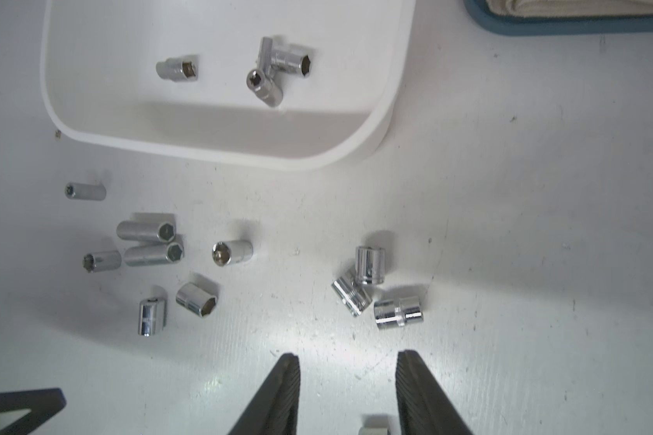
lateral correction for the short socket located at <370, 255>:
Right
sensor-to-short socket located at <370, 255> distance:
17 centimetres
